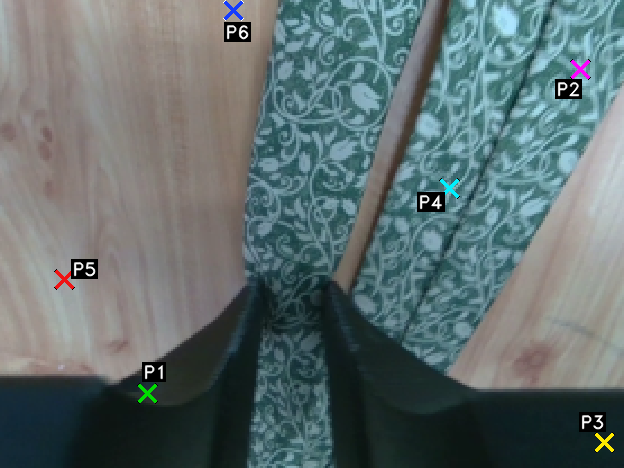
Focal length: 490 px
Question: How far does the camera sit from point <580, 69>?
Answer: 0.115 m

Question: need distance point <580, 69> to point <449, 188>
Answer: 0.040 m

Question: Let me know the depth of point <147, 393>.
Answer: 0.066 m

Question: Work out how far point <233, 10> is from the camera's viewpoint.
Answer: 0.117 m

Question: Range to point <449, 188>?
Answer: 0.130 m

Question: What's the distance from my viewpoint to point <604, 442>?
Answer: 0.032 m

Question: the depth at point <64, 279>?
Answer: 0.156 m

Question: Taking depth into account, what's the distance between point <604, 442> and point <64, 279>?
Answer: 0.160 m

